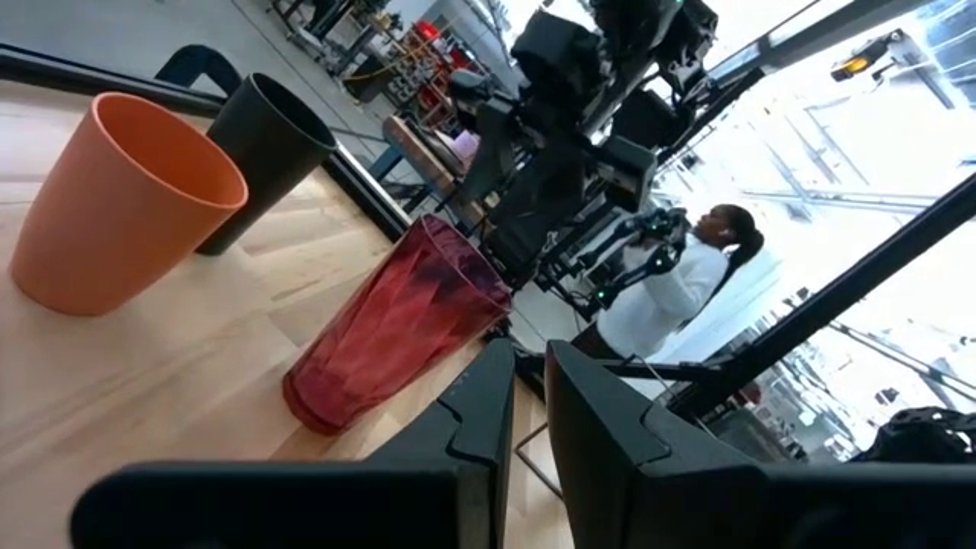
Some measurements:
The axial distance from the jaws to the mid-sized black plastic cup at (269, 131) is 25.1 cm.
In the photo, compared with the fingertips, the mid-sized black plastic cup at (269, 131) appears higher.
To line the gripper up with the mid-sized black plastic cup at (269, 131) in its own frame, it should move 16.2 cm left and 3.5 cm up.
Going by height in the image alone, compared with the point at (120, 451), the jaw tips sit higher.
